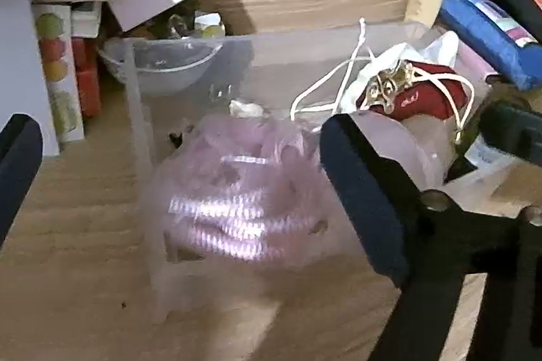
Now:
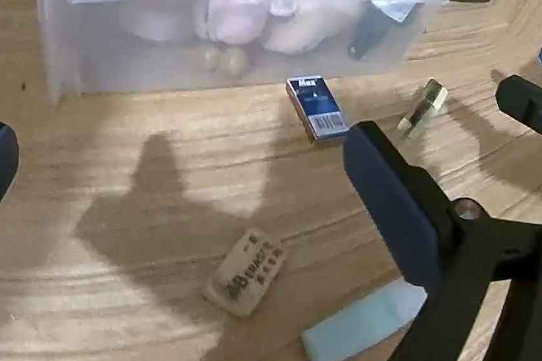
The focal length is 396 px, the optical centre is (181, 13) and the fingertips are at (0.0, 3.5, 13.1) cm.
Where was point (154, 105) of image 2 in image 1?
[264, 309]
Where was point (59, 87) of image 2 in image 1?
[166, 307]
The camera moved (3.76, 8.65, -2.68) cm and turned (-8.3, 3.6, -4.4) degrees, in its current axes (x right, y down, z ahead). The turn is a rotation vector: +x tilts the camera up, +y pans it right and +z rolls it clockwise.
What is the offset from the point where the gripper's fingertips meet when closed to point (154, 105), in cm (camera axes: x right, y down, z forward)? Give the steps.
Match in image 1: (264, 309)
Lens distortion: too large to triangulate
Estimated depth: about 22.2 cm
Right of the camera = (x - centre x) * depth / focal length = (154 - 181) * 22.2 / 396 = -1.5 cm
Down from the camera = (y - centre y) * depth / focal length = (105 - 13) * 22.2 / 396 = 5.2 cm
From the fingertips = (right, down, depth) - fingertips = (-1.5, 5.2, 22.2) - (0.0, 3.5, 13.1) = (-1.5, 1.7, 9.1) cm
Between the fingers? no
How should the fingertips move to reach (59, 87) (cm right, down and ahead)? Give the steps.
Match in image 1: (166, 307)
Lens distortion: too large to triangulate
Estimated depth: about 20.8 cm
Right of the camera: about -6.7 cm
Down from the camera: about 4.1 cm
From the fingertips = (right, down, depth) - fingertips = (-6.7, 4.1, 20.8) - (0.0, 3.5, 13.1) = (-6.7, 0.6, 7.7) cm
Between the fingers? no
